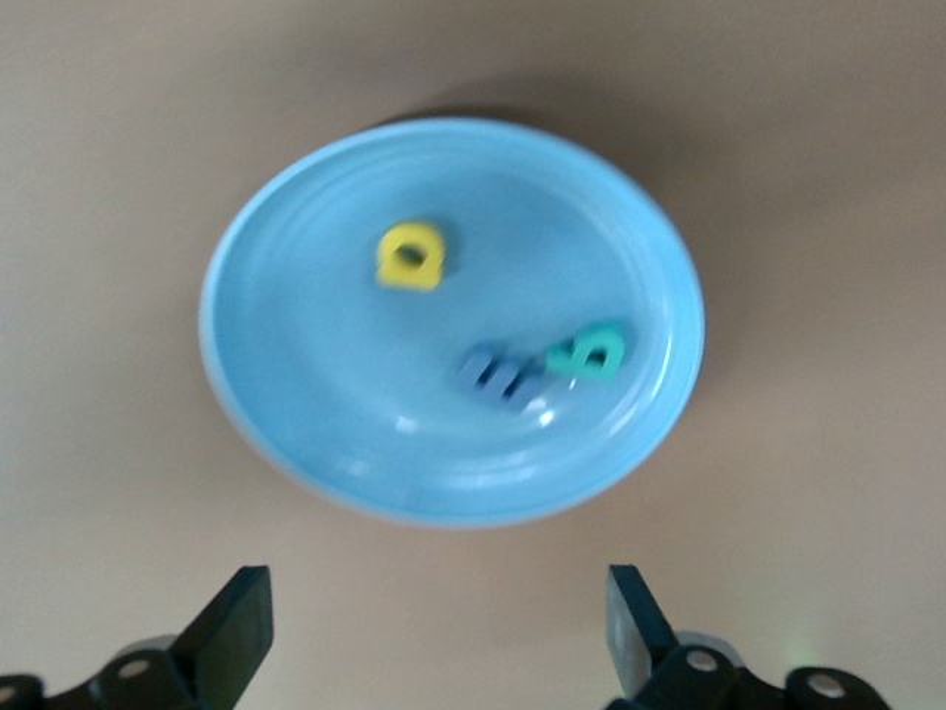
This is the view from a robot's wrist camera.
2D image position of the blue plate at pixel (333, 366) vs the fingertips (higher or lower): Higher.
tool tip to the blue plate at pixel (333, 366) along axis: 9 centimeters.
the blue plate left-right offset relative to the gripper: Left by 5 centimeters.
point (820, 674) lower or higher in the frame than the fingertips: Lower.
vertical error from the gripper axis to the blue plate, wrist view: Up by 5 centimeters.
